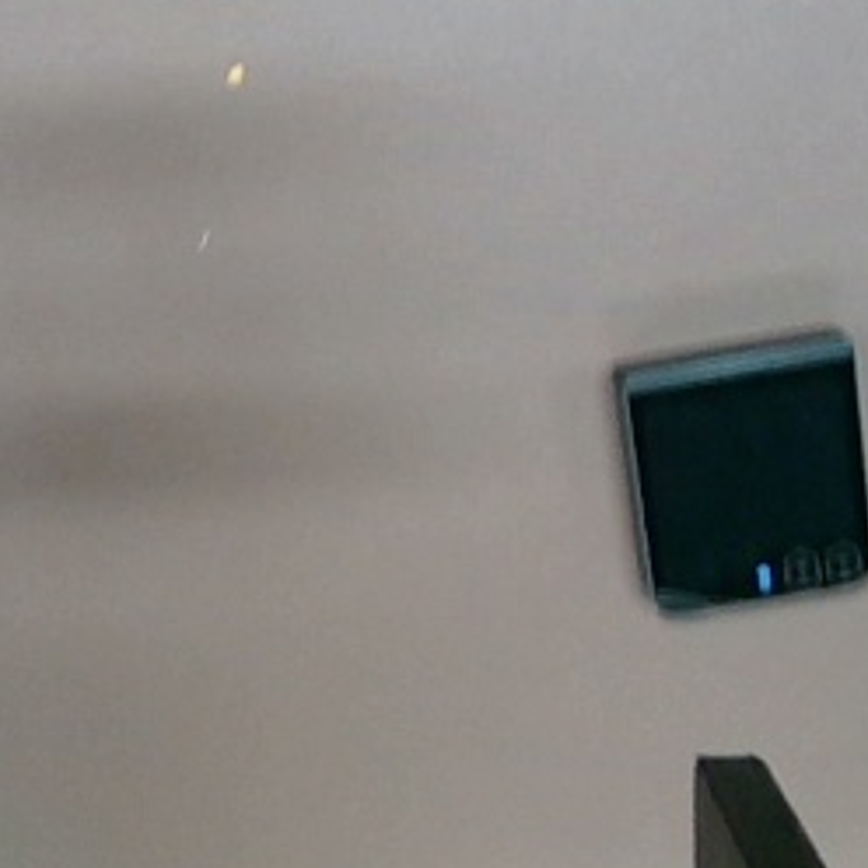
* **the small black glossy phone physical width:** 0.074 m
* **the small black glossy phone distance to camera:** 0.425 m
